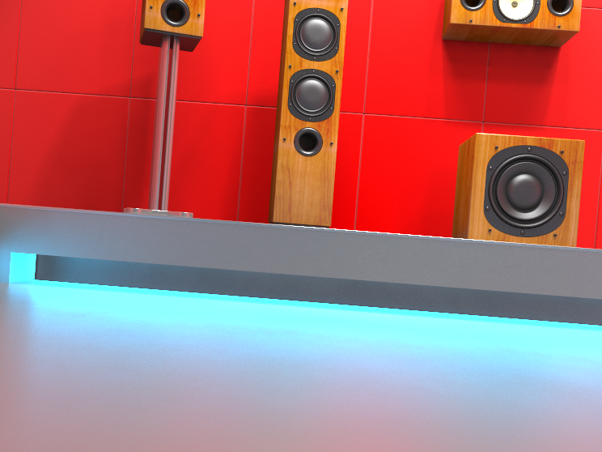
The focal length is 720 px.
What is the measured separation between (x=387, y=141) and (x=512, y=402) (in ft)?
6.66

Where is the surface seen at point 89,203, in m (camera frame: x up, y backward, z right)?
(0.09, -3.09, -0.91)

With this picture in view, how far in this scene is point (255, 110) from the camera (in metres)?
3.06

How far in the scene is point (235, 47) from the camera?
3.06 metres

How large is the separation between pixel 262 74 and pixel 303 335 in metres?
1.69

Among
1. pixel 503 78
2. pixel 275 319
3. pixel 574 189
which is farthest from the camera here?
pixel 503 78

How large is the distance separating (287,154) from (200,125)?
2.37 ft

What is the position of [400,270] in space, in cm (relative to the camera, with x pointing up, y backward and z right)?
(-14, -223, 31)

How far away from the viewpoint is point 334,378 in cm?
117

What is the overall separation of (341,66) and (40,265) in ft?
4.10

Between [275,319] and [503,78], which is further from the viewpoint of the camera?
[503,78]

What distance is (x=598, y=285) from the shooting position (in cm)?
219

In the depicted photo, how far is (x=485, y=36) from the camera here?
2.93 metres

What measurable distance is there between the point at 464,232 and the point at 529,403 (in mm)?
1404

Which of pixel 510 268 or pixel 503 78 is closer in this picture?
pixel 510 268

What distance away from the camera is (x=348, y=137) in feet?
9.95

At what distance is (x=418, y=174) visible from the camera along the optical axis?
3.01 metres

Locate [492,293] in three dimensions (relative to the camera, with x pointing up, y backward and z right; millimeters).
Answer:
(-228, -2409, 646)

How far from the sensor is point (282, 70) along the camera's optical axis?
2.55m

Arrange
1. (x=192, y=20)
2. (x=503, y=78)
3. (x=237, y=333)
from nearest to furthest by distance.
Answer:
1. (x=237, y=333)
2. (x=192, y=20)
3. (x=503, y=78)

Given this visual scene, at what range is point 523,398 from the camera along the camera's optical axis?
44.5 inches

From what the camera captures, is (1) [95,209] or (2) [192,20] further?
(1) [95,209]

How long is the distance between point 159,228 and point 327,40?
34.1 inches
